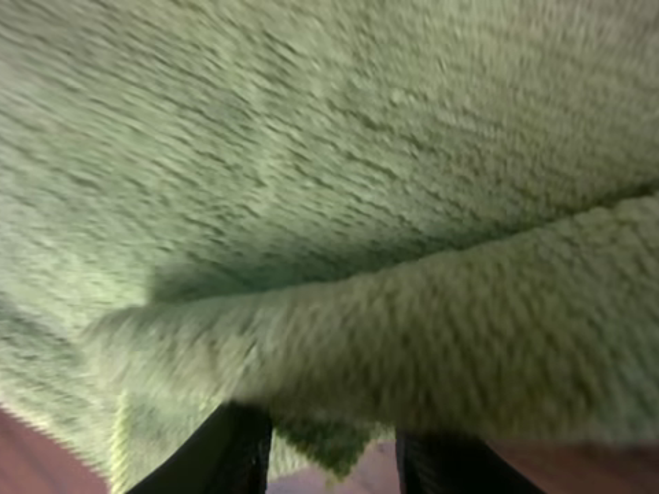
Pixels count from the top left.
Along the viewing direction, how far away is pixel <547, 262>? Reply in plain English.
7.5 centimeters from the camera.
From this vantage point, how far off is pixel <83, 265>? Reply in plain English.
12.7 centimeters, roughly.
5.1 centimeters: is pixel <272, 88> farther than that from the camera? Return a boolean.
true
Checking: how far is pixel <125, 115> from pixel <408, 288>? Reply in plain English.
Just about 8.4 centimeters.
